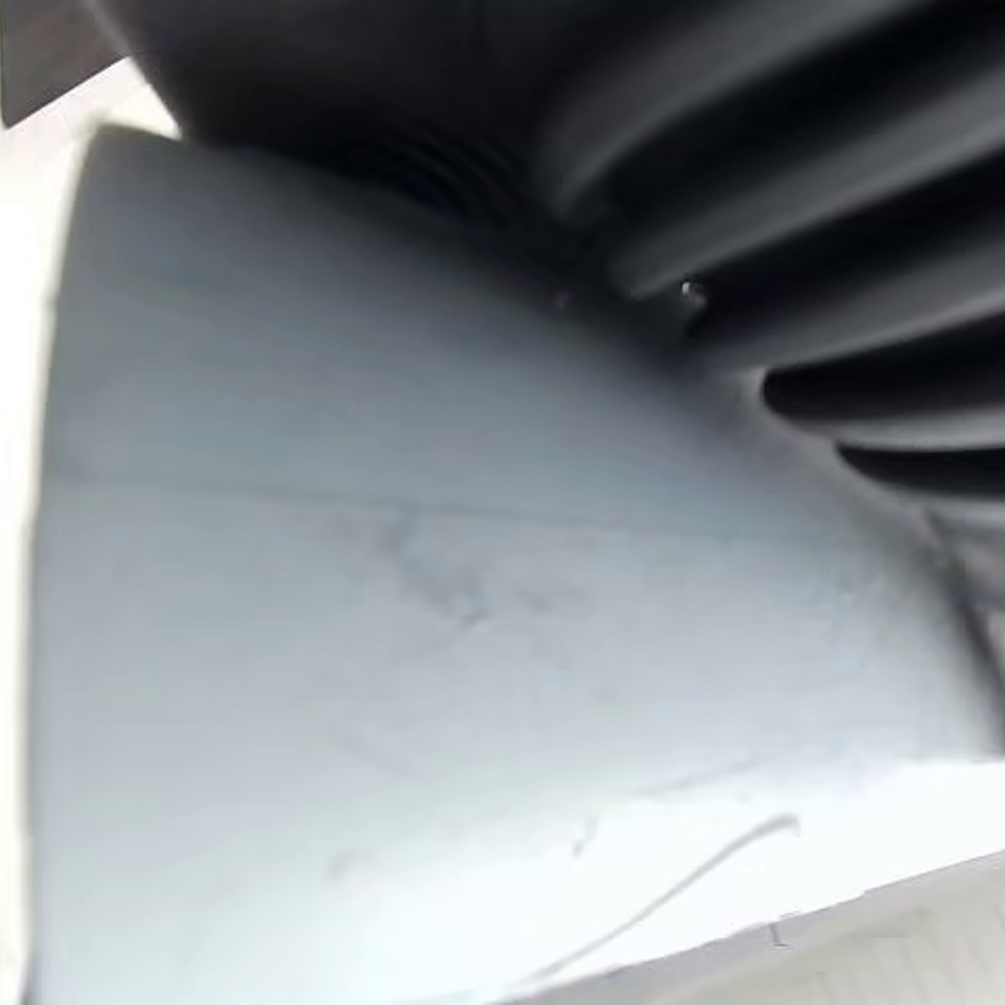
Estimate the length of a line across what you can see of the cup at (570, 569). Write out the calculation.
True size ≈ 10.1 cm
Edges: (32, 567), (941, 572)
Apparent size = √((941 - 32)² + (572 - 567)²) = 909 px
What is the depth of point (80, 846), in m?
0.046
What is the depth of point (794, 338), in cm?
6.2
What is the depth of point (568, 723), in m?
0.064
